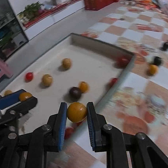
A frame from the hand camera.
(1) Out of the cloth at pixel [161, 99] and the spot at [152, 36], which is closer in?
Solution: The cloth at pixel [161, 99].
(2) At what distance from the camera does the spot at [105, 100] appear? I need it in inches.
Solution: 6.9 inches.
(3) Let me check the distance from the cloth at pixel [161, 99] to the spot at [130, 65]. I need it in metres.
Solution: 0.095 metres.
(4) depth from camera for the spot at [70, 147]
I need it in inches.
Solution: 6.5 inches.
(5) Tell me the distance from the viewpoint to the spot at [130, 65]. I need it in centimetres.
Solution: 21.4 centimetres.
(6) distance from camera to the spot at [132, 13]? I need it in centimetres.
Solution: 42.8 centimetres.
